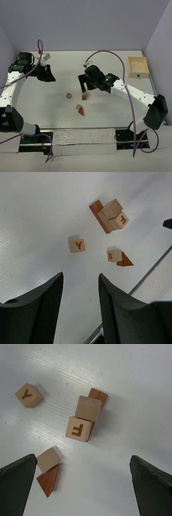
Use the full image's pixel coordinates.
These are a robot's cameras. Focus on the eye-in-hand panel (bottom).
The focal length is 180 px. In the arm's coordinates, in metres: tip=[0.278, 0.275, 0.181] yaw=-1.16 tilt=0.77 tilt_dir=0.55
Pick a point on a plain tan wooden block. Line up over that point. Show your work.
Plain tan wooden block: at (88, 408)
Going straight down, the gripper lands at: (99, 437)
Gap right in the image ≈ -0.009 m
Gap up in the image ≈ 0.047 m
Image right, in the arm's axes = (cos(yaw), sin(yaw)) = (cos(-1.16), sin(-1.16)) = (0.399, -0.917)
Image up, in the arm's axes = (-sin(yaw), cos(yaw)) = (0.917, 0.399)
Move = gap right × image right + gap up × image up = -0.009 × (0.399, -0.917) + 0.047 × (0.917, 0.399) = (0.040, 0.027) m
New position = tip + move = (0.278, 0.275) + (0.040, 0.027) = (0.318, 0.302) m
Length of the move = √(0.040² + 0.027²) = 0.048 m
Lined up to begin with (within 0.02 m)? 0.048 ≥ 0.02, so no
